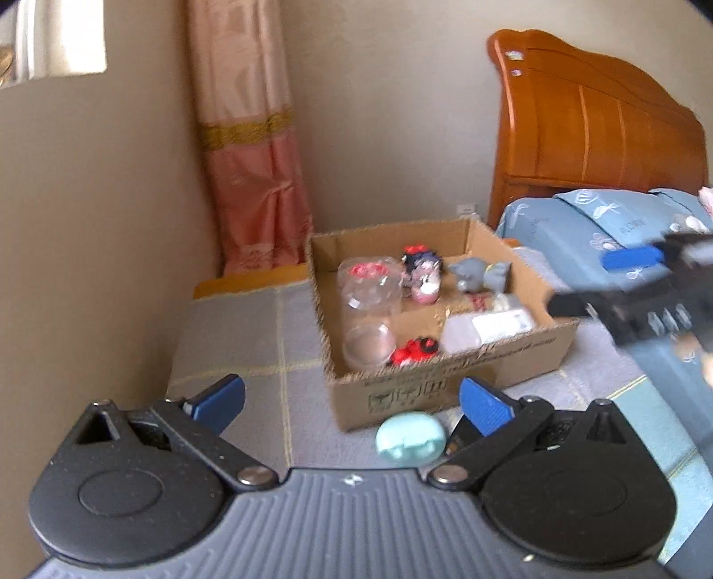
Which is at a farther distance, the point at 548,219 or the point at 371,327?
the point at 548,219

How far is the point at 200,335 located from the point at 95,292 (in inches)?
5.67

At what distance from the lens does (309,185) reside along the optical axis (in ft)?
3.513

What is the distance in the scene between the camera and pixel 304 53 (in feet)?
2.635

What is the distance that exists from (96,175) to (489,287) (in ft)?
1.617

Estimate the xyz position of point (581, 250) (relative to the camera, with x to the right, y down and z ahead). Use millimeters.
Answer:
(617, -129, 733)

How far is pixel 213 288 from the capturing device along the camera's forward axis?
461 mm

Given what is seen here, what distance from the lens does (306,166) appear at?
3.382 ft

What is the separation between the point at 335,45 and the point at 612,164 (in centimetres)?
113.6

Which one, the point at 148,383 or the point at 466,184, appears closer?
the point at 148,383

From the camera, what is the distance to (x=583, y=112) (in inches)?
33.63

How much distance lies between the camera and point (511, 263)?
0.380 m

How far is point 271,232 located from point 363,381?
0.622 metres

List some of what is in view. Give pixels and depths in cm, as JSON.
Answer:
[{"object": "white bottle", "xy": [486, 327], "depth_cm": 27.2}, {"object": "cardboard box", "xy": [450, 383], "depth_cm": 26.9}, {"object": "red toy car", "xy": [412, 350], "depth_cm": 30.3}, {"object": "wooden bed headboard", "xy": [593, 120], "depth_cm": 86.7}, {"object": "mint-green oval case", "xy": [410, 439], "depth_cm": 25.2}, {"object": "pink curtain", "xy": [254, 155], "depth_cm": 67.2}]

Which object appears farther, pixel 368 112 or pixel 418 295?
pixel 368 112

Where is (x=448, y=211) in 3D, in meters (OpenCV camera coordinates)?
(0.373, -0.337, 1.220)

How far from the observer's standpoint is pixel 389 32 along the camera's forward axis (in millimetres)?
789

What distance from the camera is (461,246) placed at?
48.4cm
